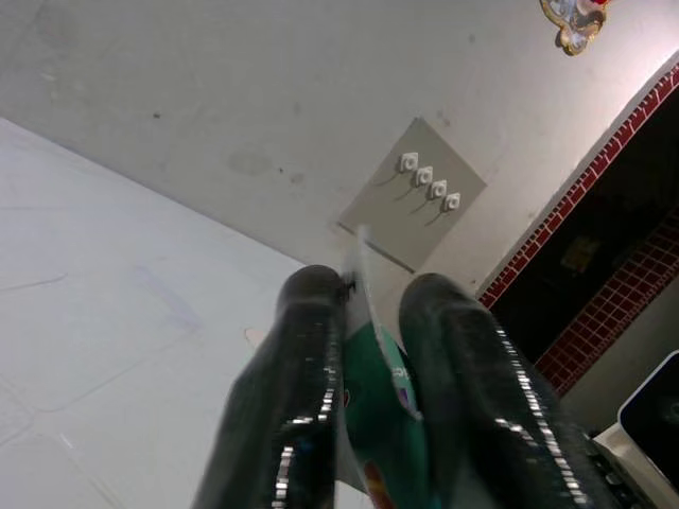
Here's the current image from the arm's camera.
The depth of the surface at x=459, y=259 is 46.6 inches.
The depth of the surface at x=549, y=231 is 48.3 inches.
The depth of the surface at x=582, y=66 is 41.9 inches.
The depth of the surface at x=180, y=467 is 10.8 inches.
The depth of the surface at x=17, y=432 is 8.9 inches.
